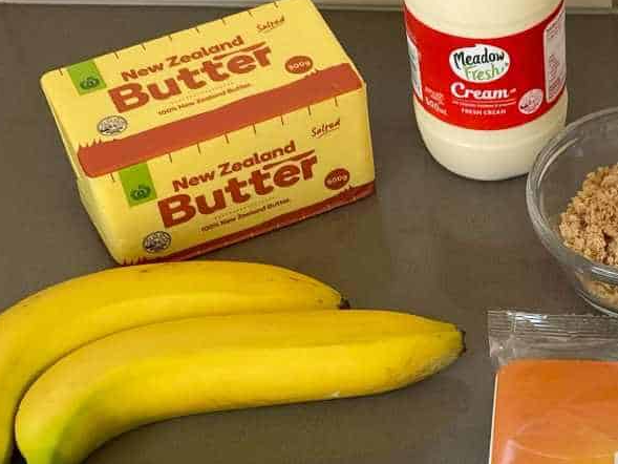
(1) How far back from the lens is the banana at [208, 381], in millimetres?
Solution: 796 millimetres
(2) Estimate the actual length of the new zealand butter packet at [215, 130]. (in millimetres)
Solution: 122 millimetres
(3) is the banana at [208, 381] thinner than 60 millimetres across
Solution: yes
